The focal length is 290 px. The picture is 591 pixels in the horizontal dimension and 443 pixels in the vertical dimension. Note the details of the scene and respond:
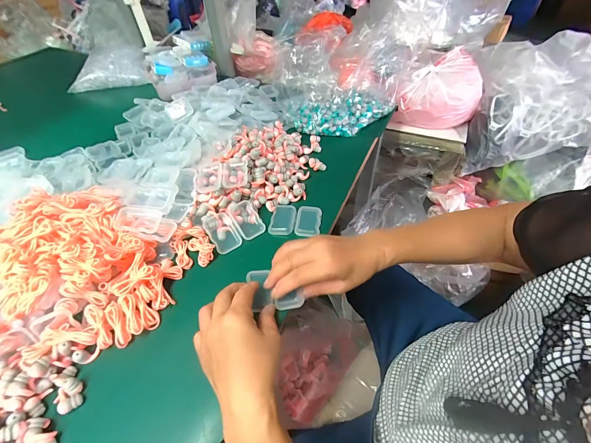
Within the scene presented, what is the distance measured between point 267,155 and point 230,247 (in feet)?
0.563

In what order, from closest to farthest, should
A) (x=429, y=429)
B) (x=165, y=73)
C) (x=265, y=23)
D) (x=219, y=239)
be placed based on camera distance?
(x=429, y=429)
(x=219, y=239)
(x=165, y=73)
(x=265, y=23)

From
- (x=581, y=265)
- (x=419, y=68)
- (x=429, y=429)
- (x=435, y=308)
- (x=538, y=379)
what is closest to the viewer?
(x=538, y=379)

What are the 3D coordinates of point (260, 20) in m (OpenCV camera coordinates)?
(-0.117, -0.683, 0.989)

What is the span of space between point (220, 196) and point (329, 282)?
8.15 inches

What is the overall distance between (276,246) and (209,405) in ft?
0.683

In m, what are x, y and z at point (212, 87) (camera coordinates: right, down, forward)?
(-0.198, -0.321, 0.699)

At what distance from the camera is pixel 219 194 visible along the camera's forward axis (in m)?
0.434

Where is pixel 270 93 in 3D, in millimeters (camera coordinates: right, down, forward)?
(-62, -314, 715)

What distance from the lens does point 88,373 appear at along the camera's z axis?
311mm

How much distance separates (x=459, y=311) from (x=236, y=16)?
0.848m

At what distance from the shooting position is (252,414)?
9.25 inches

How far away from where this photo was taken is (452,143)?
708 mm

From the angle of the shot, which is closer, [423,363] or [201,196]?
[423,363]

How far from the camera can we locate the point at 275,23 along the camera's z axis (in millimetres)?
992

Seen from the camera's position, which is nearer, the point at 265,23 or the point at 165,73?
the point at 165,73

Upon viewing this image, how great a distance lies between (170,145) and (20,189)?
221 mm

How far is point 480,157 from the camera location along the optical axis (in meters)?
0.696

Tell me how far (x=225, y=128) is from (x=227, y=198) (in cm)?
17.7

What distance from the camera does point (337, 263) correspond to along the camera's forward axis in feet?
1.038

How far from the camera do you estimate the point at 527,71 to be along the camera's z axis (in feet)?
2.252

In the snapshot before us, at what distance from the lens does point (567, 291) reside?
9.35 inches

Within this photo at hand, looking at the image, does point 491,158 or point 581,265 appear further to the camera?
point 491,158
